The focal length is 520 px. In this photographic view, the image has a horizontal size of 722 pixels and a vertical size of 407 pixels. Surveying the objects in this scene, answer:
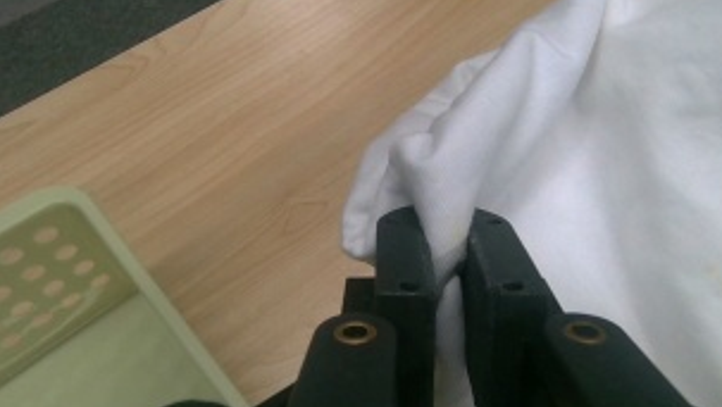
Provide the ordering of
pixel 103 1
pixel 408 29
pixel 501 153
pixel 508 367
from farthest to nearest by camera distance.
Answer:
pixel 103 1
pixel 408 29
pixel 501 153
pixel 508 367

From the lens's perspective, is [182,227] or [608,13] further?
[182,227]

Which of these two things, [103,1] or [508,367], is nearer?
[508,367]

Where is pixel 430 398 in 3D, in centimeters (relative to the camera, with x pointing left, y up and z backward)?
(-1.1, -3.0, -7.8)

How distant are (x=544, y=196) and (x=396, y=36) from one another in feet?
0.94

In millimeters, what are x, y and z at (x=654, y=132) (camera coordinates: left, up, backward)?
(-62, 15, -106)

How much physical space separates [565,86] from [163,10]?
132.2 cm

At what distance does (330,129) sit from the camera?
334 mm

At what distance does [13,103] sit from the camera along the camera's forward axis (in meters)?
1.11

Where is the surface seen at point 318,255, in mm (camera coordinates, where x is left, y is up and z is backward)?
(23, -29, -290)

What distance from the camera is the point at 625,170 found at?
0.357ft

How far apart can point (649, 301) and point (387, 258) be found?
56 mm

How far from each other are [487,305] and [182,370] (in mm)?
222

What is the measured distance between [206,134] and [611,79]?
0.877 ft

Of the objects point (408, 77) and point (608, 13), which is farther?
point (408, 77)

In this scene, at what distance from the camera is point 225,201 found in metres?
0.31

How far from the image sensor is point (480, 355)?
79mm

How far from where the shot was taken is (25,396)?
0.25m

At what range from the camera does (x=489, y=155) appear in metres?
0.10

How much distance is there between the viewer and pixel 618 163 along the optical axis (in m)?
0.11

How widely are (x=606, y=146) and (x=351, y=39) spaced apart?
11.32 inches

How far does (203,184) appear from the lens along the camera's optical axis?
31.4 centimetres

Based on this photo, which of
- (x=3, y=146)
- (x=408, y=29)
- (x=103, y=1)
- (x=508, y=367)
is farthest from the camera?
(x=103, y=1)
